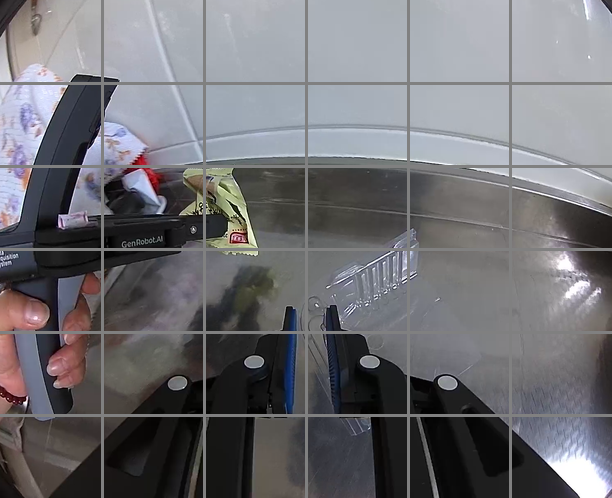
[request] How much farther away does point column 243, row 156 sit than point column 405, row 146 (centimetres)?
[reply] How much farther point column 243, row 156 is than point column 405, row 146 from the camera: 6.5 centimetres.
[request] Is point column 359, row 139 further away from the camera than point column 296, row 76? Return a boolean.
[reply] True
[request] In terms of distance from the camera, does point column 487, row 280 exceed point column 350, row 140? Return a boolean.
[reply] False
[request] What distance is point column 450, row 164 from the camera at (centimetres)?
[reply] In camera coordinates, point column 450, row 164 has a depth of 18.5 centimetres.
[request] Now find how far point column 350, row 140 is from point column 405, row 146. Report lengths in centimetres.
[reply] A string stretched from point column 405, row 146 to point column 350, row 140 would measure 4.8 centimetres.
